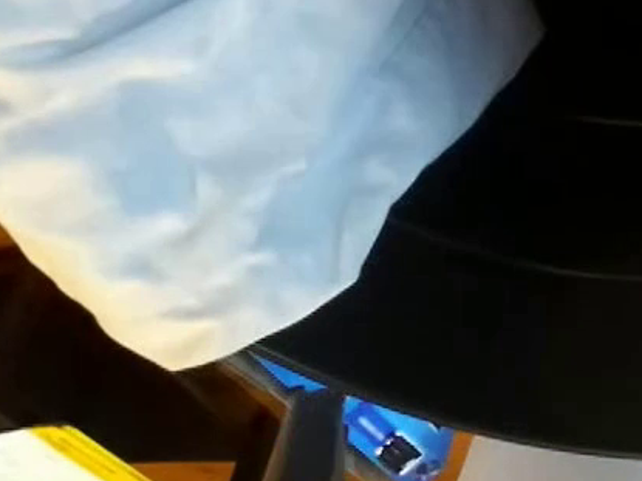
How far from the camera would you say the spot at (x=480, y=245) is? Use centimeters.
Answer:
36.9 cm
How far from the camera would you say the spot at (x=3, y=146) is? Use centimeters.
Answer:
27.2 cm
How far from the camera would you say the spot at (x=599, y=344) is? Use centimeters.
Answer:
34.1 cm
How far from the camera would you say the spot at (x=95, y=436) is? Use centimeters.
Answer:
242.3 cm
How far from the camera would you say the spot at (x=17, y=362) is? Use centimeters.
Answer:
230.7 cm
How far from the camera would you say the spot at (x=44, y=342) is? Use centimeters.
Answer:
237.4 cm
